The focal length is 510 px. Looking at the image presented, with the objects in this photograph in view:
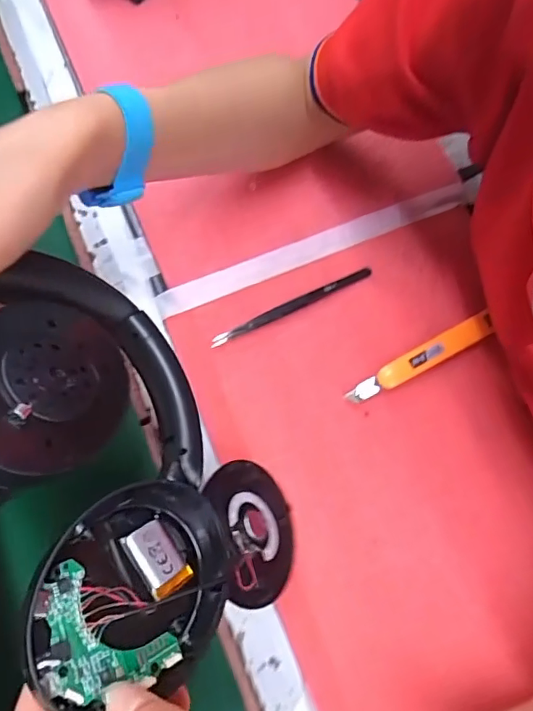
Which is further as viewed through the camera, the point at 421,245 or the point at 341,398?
the point at 421,245

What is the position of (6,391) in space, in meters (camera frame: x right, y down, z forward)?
(-0.103, 0.014, 0.203)

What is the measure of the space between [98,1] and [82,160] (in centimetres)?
30.7

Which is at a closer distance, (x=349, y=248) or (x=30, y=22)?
(x=349, y=248)

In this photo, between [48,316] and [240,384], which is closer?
[48,316]

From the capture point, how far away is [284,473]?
0.353 m

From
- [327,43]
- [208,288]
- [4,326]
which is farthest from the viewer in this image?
[208,288]

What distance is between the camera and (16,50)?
0.441 m

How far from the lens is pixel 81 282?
0.262 metres

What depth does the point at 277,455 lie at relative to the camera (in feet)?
1.168

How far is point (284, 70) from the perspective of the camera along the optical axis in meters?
0.339

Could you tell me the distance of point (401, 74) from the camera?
0.288 metres

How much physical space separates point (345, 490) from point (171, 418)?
0.498 feet

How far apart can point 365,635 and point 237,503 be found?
0.141 metres

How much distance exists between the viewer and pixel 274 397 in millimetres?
366

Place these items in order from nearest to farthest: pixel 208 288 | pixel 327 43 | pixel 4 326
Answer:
pixel 4 326 < pixel 327 43 < pixel 208 288

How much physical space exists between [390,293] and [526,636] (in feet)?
0.824

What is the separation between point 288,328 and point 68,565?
22.9cm

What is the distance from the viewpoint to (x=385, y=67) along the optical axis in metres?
0.289

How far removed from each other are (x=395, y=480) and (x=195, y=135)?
263mm

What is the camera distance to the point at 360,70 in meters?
0.301

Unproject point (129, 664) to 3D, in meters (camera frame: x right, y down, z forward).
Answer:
(-0.053, 0.119, 0.197)

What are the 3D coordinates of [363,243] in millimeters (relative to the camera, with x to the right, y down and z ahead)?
(78, -89, 407)
